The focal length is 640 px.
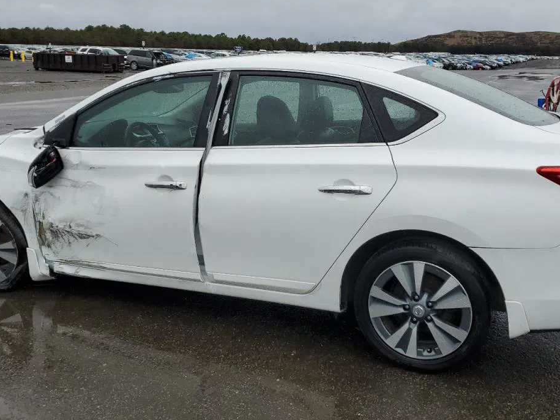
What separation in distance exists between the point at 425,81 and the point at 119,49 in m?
75.8

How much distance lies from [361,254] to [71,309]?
210cm

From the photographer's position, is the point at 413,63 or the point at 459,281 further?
the point at 413,63

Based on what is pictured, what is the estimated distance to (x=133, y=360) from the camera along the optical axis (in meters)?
3.61

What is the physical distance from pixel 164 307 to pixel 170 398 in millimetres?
1202

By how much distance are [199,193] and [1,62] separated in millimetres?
60555

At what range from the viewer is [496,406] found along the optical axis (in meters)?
3.13

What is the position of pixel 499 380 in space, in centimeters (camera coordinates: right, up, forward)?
(117, -91, 338)

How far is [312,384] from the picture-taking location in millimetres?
3353

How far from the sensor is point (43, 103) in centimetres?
1958

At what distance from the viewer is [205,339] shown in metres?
3.88

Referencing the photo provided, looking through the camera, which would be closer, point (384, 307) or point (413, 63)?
point (384, 307)

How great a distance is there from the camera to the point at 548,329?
123 inches

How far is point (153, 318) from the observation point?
13.7 ft

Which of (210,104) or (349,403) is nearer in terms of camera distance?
(349,403)

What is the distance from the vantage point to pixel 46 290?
183 inches

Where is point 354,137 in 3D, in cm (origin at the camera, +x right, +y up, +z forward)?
(40, 39, 343)

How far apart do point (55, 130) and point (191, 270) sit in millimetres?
1378

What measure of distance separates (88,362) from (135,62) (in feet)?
149

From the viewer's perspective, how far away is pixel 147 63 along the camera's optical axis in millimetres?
45099

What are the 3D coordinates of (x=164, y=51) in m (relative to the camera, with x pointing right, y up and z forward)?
(-10.22, 14.06, 56.11)
